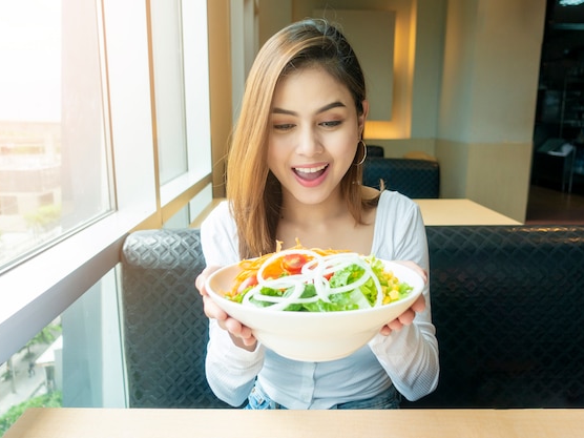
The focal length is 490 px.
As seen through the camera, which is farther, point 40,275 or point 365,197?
point 365,197

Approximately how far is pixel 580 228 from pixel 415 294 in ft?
3.15

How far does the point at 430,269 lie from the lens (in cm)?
127

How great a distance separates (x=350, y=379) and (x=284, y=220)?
413 millimetres

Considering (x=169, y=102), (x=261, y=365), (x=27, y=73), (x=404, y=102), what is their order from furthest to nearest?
(x=404, y=102) → (x=169, y=102) → (x=27, y=73) → (x=261, y=365)

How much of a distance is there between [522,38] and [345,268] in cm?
517

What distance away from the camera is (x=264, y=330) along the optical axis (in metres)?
0.58

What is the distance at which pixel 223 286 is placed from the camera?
70 centimetres

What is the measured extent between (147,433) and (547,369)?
1124mm

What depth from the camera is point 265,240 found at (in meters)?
1.10

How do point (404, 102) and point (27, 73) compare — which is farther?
point (404, 102)

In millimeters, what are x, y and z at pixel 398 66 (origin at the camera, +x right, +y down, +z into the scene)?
(1550, -2215, 7096)

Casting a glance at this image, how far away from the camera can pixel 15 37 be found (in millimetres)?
1034

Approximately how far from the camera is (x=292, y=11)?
675 centimetres

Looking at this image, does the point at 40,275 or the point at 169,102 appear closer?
the point at 40,275

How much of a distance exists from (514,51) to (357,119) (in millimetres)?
4592

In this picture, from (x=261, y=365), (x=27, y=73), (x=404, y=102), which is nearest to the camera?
(x=261, y=365)

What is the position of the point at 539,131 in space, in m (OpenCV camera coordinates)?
(4.83, -1.70, 9.55)

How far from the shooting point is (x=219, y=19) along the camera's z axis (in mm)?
2973

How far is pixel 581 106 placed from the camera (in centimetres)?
864

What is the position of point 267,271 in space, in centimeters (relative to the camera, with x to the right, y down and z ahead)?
(-3, 7, 67)

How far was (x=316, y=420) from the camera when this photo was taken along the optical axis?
0.68 meters

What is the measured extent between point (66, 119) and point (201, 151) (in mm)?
1624
